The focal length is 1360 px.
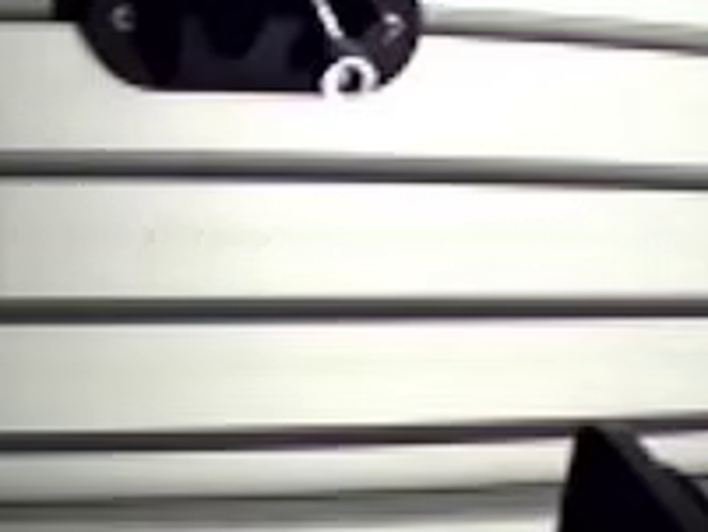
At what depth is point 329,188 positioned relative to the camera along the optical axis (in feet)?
1.443

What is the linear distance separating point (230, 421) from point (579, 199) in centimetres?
14.4

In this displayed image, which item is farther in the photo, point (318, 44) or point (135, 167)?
point (135, 167)

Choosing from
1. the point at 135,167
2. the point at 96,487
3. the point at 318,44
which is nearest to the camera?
the point at 318,44

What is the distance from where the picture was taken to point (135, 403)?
1.482 ft

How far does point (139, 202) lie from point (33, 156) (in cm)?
3.6

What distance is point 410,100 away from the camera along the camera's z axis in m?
0.437

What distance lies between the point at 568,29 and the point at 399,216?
3.37 inches

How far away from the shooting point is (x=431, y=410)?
19.17 inches

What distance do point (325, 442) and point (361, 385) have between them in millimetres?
27

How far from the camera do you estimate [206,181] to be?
0.428 metres

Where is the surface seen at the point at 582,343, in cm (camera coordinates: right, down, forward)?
(8.5, 2.8, 49.5)

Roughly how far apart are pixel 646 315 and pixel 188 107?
194 millimetres

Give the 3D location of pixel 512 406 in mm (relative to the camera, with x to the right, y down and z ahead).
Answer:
(59, 51, 497)

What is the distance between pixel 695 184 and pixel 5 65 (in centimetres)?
25.0

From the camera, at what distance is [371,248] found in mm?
454

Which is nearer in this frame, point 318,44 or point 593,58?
point 318,44

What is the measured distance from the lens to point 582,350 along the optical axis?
49.6cm

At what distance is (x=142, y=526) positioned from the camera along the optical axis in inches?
18.29

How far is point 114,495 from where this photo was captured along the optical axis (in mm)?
465

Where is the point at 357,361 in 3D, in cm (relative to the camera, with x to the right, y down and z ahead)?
(0.1, 3.3, 47.0)

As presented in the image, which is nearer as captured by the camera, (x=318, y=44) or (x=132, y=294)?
(x=318, y=44)

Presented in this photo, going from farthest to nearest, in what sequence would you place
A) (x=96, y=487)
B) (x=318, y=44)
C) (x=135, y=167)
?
(x=96, y=487) → (x=135, y=167) → (x=318, y=44)
